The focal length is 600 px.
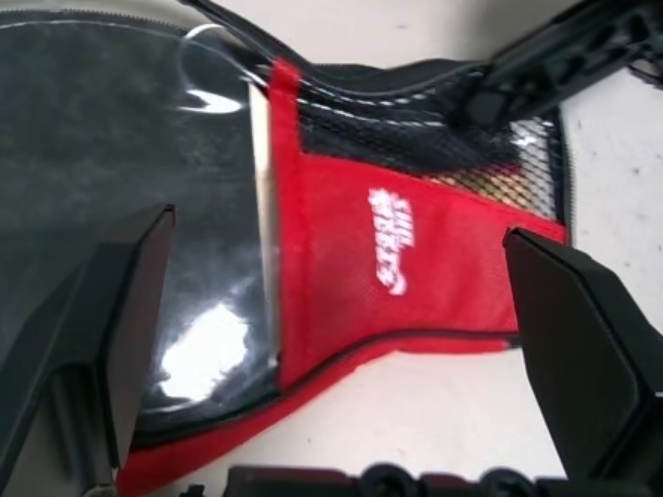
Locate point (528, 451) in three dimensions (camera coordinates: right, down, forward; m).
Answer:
(0.083, 0.085, 0.261)

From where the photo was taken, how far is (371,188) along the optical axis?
0.785 feet

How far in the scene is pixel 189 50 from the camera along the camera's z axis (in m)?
0.225

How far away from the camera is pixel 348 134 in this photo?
0.251 metres

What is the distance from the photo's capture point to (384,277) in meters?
0.235

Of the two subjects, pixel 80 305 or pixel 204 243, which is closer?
pixel 80 305

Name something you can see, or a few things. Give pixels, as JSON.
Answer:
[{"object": "white logo", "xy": [389, 240]}]

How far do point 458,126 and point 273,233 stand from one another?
10.3 centimetres

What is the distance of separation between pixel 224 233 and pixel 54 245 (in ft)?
0.195

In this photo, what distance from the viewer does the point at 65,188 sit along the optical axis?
0.206 m

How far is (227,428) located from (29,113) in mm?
134

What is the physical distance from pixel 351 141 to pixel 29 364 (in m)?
0.190

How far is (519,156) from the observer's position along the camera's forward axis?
28.0 cm

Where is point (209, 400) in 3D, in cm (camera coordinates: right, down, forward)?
(-4.3, 5.3, 20.8)

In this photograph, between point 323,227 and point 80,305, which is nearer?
point 80,305

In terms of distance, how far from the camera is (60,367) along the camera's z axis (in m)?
0.077

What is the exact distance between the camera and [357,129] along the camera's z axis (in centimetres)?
25.3
